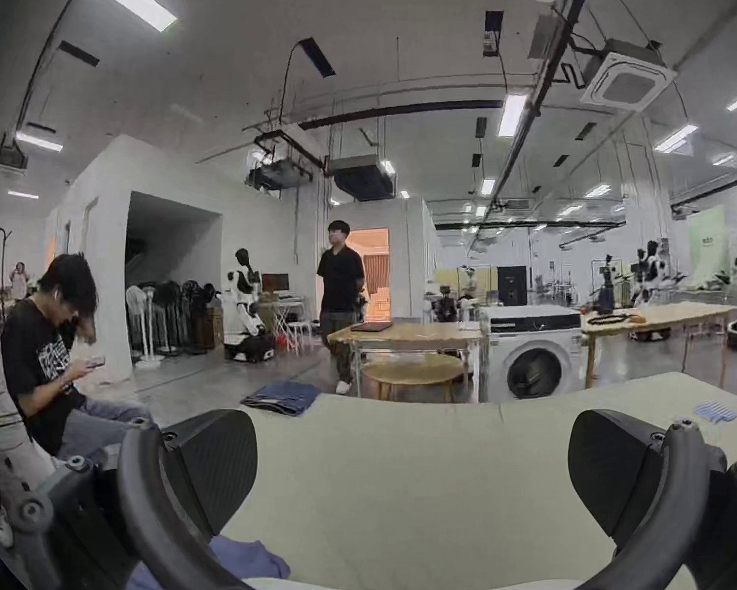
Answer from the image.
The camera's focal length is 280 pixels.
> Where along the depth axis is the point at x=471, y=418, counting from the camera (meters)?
About 0.93 m.
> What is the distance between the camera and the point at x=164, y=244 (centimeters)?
About 518 cm.
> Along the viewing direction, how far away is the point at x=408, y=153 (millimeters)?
About 7974 mm.
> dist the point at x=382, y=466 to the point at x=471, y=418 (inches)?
About 16 in.
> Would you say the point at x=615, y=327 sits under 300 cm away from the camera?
Yes.
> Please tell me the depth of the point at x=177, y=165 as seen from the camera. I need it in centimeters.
About 360 cm.
